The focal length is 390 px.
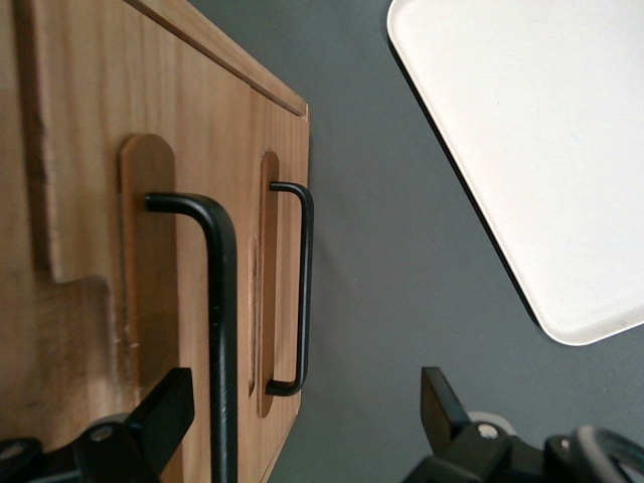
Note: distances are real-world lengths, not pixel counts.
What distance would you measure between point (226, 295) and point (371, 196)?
281 mm

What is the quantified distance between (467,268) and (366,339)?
0.133 meters

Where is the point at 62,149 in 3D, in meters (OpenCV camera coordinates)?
(-0.076, -0.026, 0.110)

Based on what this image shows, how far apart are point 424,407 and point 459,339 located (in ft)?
0.992

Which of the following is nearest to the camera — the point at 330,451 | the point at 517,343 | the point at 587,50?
the point at 587,50

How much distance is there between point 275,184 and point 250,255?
0.196 ft

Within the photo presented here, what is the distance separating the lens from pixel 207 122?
190mm

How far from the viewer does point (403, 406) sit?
43.6cm

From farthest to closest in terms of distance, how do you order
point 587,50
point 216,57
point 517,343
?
1. point 517,343
2. point 587,50
3. point 216,57

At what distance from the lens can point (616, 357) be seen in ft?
1.254

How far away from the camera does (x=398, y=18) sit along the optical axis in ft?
1.208

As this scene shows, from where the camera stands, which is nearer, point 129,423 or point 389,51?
point 129,423

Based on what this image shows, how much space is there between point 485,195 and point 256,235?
237 millimetres

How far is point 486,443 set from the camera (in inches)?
3.58

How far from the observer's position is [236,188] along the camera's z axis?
0.753 ft

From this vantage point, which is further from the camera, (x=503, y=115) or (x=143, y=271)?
(x=503, y=115)

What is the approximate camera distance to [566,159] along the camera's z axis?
36.1 centimetres

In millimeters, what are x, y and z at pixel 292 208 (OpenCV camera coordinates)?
(-30, -29, 337)

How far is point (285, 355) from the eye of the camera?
0.341m

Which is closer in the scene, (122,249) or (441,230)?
(122,249)

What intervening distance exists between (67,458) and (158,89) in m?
0.126

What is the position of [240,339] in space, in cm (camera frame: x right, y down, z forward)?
(-5.6, 6.4, 25.2)

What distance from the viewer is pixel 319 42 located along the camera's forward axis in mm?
387
